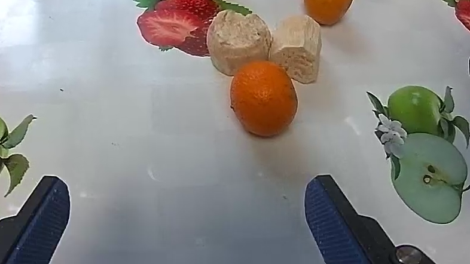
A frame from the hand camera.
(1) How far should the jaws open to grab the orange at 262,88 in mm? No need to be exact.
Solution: About 31 mm
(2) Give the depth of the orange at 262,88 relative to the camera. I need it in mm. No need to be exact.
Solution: About 166 mm
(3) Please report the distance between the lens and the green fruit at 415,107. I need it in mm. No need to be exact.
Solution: About 199 mm
